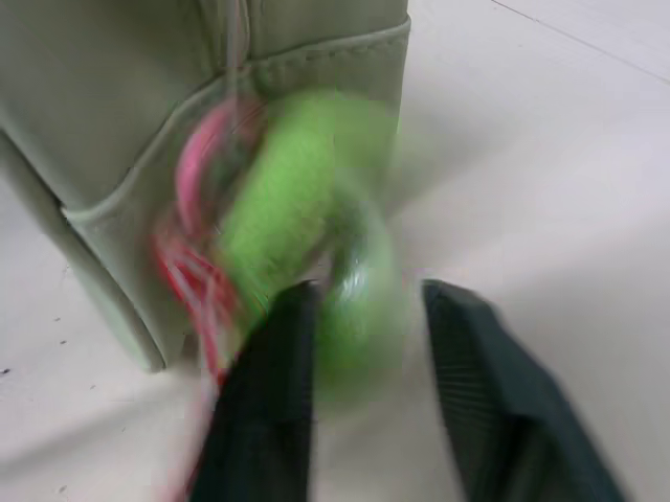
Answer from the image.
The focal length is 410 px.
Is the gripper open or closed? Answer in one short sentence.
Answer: The gripper is open, with a gap between its two fingers.
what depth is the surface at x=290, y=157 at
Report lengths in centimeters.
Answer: 10
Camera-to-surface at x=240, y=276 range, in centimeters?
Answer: 9
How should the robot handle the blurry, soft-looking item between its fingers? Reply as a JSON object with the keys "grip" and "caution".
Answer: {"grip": "Close the fingers gently around the soft body.", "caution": "Avoid snagging or pulling the attached cord."}
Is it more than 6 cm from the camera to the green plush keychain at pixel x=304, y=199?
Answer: yes
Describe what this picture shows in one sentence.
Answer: Two dark gripper fingers reach toward a blurry green item with pink and red parts, next to a grey-green stitched object on a white surface.
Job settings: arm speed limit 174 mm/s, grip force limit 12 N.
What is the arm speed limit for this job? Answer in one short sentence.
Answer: The arm speed limit is 174 mm/s.
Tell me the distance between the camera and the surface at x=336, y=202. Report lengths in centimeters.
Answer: 10
